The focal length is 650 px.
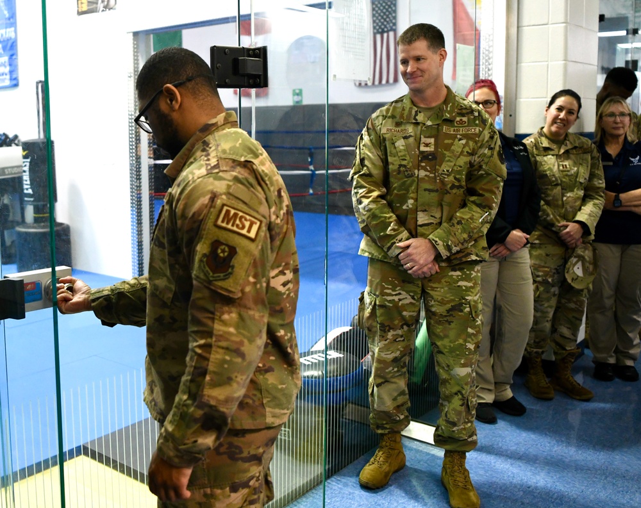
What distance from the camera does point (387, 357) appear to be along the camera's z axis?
2.68 meters

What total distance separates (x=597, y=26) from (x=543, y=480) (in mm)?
3025

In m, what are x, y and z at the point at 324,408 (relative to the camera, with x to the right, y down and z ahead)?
(0.01, 0.54, 2.30)

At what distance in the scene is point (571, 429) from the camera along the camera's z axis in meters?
3.31

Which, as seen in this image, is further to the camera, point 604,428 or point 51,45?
point 604,428

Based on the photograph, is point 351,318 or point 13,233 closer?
point 13,233

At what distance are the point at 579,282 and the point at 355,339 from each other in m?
1.52

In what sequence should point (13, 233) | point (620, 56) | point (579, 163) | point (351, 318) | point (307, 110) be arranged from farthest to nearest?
point (620, 56) > point (579, 163) > point (351, 318) > point (307, 110) > point (13, 233)

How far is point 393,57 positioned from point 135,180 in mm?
1661

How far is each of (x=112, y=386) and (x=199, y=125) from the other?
786mm

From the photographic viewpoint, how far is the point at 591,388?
3.88 metres

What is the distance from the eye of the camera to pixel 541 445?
312cm

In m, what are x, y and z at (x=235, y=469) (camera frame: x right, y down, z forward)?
(-0.17, 0.43, 1.30)

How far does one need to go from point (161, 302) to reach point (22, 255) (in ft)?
1.09

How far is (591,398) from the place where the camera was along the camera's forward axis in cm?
372

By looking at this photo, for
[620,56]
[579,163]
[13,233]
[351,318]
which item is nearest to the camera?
[13,233]

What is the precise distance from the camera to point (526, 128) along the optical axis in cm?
407

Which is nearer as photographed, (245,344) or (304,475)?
(245,344)

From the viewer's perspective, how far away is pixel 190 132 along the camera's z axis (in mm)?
1323

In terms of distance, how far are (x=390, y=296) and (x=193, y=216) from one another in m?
1.56

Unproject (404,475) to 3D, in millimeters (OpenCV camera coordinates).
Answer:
(365, 960, 2832)

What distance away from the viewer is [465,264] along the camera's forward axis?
2584 mm

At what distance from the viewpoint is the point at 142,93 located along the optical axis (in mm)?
1323
